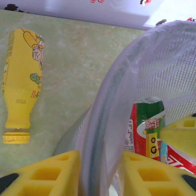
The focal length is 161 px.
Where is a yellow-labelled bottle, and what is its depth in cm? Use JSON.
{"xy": [21, 81], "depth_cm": 27.7}
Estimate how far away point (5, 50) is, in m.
0.35
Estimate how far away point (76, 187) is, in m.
0.07
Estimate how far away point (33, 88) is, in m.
0.29
